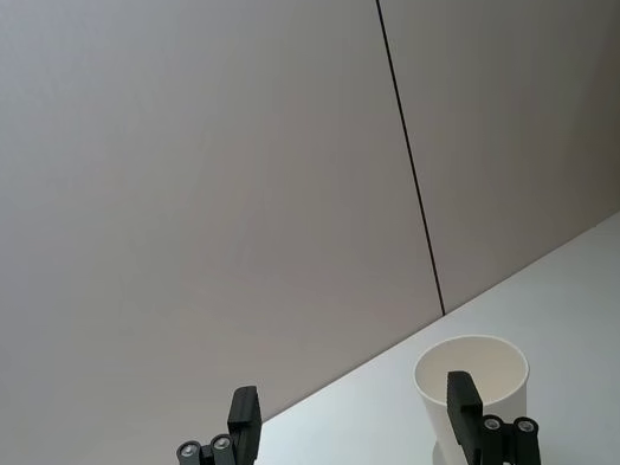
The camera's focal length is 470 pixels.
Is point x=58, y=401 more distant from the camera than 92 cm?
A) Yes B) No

B)

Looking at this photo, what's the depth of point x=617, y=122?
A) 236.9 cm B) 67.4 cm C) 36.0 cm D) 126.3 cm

B)

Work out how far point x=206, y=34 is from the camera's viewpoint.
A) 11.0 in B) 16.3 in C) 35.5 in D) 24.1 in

B)

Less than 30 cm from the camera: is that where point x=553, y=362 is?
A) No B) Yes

A)

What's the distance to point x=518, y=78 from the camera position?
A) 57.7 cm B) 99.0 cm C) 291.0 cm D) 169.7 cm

A)

